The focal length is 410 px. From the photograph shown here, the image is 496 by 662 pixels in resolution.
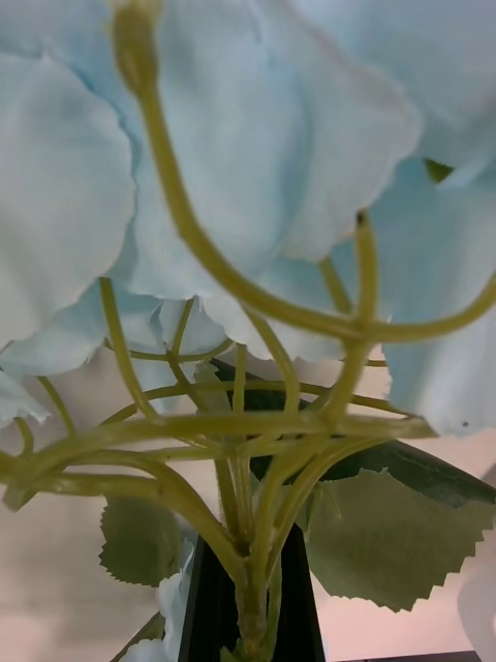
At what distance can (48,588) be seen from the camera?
0.205 metres

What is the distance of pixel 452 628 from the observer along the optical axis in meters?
0.321

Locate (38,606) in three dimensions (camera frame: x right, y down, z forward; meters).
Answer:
(-0.110, 0.147, 0.216)

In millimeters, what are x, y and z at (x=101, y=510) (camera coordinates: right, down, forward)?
(-60, 76, 172)

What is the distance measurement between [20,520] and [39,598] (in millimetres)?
75

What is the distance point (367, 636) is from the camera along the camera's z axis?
1.018 feet

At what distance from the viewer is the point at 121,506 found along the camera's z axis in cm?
16.9

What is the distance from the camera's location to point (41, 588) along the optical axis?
20.4cm

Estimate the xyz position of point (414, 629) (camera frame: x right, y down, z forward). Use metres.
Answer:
(0.135, 0.232, 0.314)

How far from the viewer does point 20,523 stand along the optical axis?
17.0cm

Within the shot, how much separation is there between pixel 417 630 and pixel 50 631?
0.887ft

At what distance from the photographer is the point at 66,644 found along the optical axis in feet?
0.823

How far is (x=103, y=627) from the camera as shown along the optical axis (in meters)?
0.241

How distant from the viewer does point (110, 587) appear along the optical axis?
0.212 m
